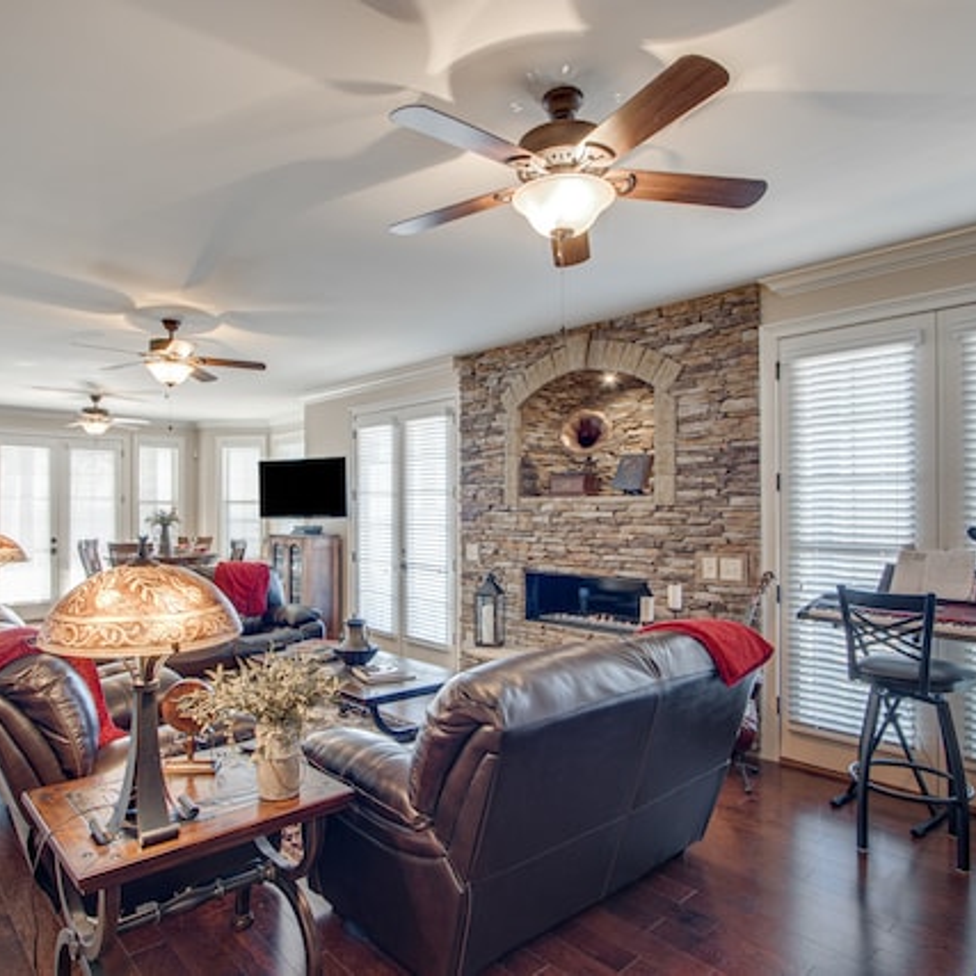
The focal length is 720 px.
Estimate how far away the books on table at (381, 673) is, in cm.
410.5
